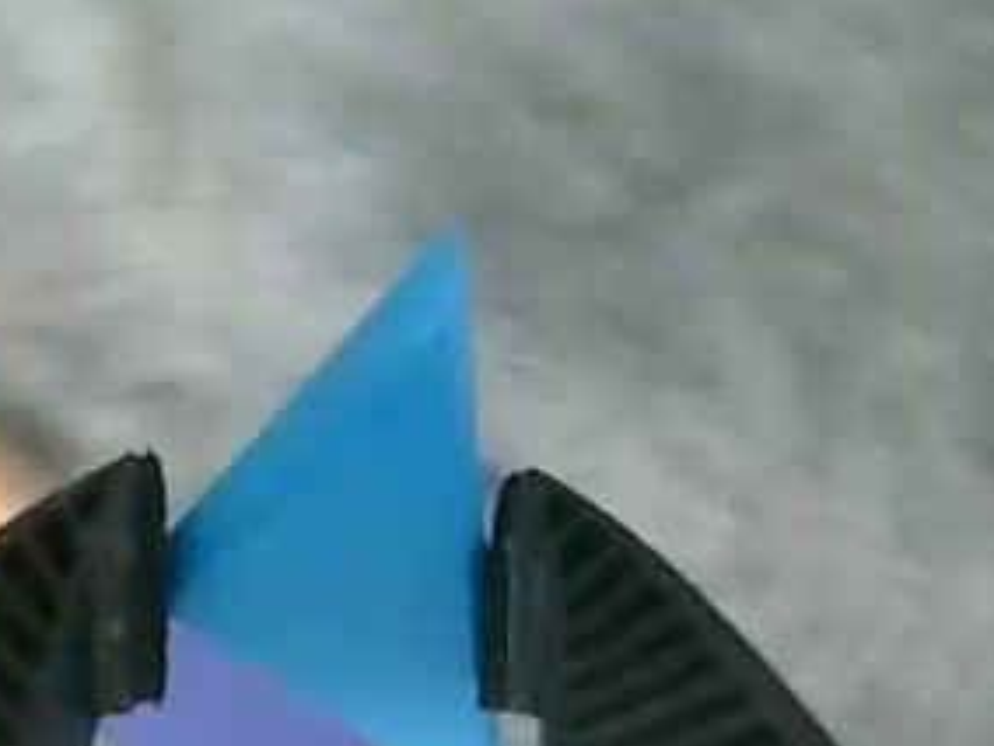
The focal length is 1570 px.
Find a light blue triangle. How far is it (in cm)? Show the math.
Location: (337, 520)
Endpoints: (175, 539), (482, 521)
Span in pixels = sqrt((482 - 175)^2 + (539 - 521)^2) = 308 px
Actual span: about 2.5 cm
Depth = focal length * actual span / span in pixels = 1570 * 2.5 / 308 = 12.7 cm
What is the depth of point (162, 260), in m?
0.157
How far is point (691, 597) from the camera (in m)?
0.111
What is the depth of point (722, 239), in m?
0.158
